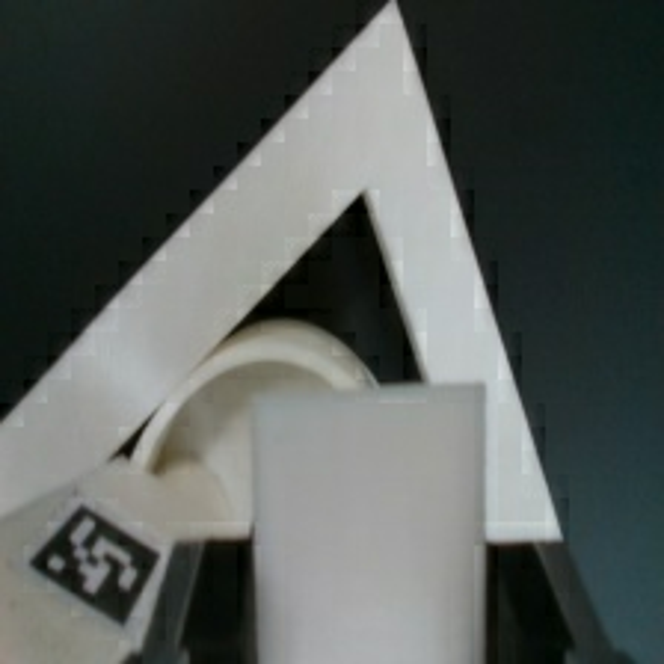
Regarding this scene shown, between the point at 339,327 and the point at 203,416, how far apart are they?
4.8 cm

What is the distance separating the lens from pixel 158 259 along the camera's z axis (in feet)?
0.424

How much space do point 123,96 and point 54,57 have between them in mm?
23

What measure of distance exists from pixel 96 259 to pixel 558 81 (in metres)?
0.159

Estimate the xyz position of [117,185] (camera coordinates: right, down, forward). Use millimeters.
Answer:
(-74, -27, 157)

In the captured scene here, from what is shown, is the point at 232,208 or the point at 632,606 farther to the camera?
the point at 632,606

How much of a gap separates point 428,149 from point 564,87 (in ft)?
0.199

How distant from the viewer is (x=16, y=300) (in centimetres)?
16.0

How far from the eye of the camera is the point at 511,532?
137mm

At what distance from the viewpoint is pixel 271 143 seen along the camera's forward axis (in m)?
0.128

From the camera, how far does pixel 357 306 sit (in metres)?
0.161

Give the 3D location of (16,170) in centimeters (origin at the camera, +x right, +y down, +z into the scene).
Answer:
(-10.7, -2.9, 15.6)

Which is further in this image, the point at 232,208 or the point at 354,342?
the point at 354,342

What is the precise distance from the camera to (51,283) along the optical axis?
0.523ft

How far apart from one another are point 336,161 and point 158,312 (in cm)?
5.5

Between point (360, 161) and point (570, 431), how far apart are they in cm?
9.7

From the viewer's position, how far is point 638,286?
16.3cm

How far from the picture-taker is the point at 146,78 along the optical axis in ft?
0.508

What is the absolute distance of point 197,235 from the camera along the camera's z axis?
0.423ft

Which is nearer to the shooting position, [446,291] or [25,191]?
[446,291]

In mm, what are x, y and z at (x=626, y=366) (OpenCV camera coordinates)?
(102, 8, 165)
